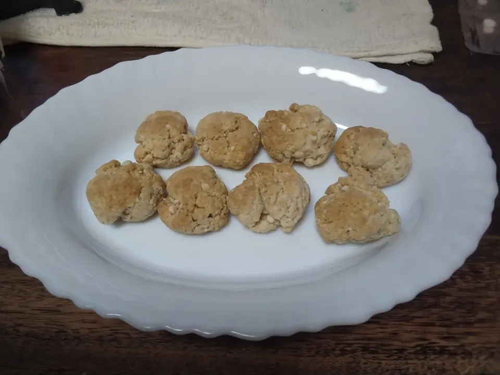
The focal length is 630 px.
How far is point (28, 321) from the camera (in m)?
0.382
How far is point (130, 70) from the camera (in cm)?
48.3
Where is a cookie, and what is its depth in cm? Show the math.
Position in the image: (354, 212)
Opposite edges: (314, 209), (398, 214)
Span in the image = sqrt((398 - 314)^2 + (214 - 209)^2) = 84 px
Physical span ≈ 5.3 cm
Depth = focal length * physical span / span in the image = 630 * 5.3 / 84 = 39.8 cm
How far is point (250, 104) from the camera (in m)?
0.484
